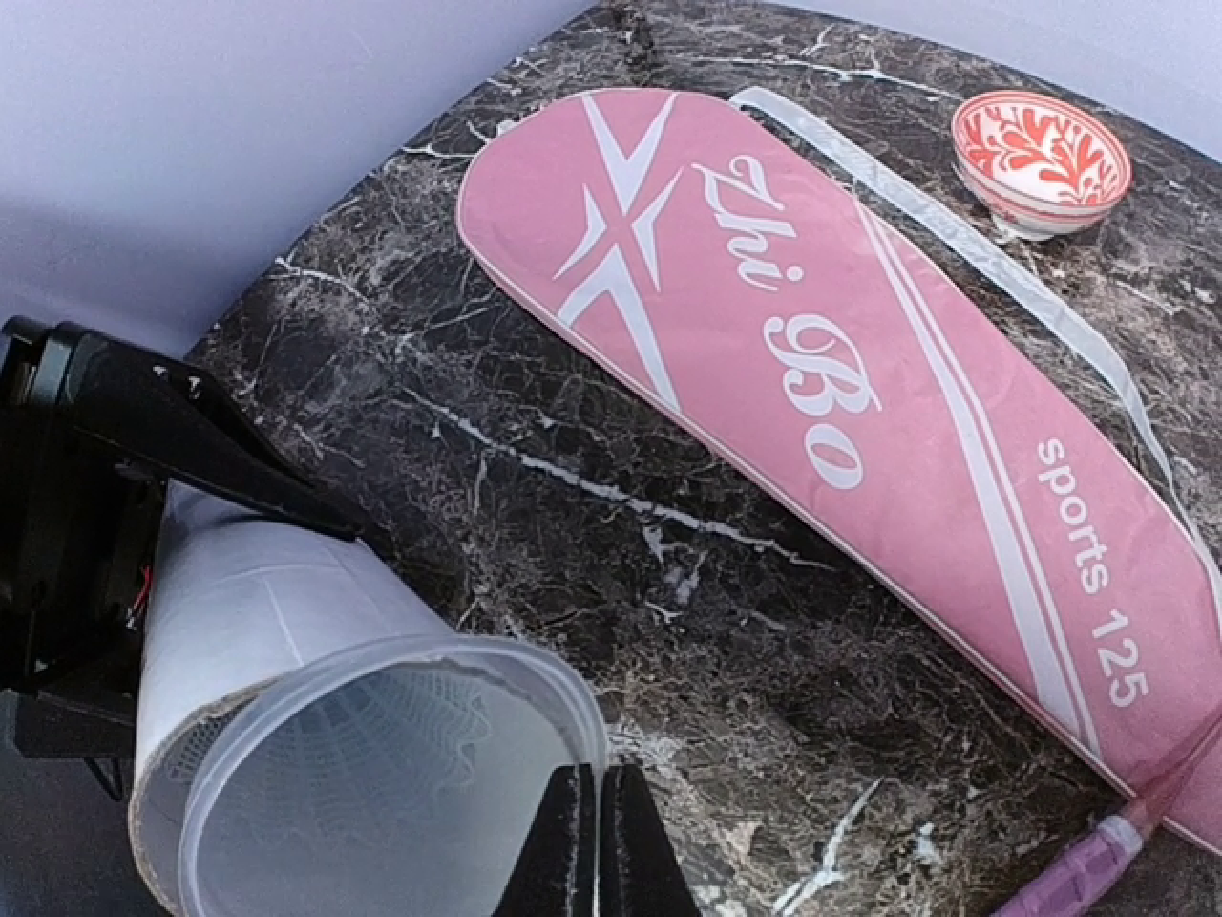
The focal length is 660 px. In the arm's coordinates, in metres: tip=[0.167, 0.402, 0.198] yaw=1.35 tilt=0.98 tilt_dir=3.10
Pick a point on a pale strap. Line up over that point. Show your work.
Pale strap: at (1016, 281)
Going straight down, the gripper lands at: (716, 790)
Gap right in the image ≈ 0.199 m
Gap up in the image ≈ 0.236 m
Image right, in the arm's axes = (cos(yaw), sin(yaw)) = (cos(1.35), sin(1.35)) = (0.219, 0.976)
Image up, in the arm's axes = (-sin(yaw), cos(yaw)) = (-0.976, 0.219)
Move = gap right × image right + gap up × image up = 0.199 × (0.219, 0.976) + 0.236 × (-0.976, 0.219) = (-0.187, 0.246) m
Target = tip + move = (0.167, 0.402) + (-0.187, 0.246) = (-0.020, 0.648) m
Length of the move = √((-0.187)² + 0.246²) = 0.309 m
Already lined up (within 0.02 m)? 0.309 ≥ 0.02, so no
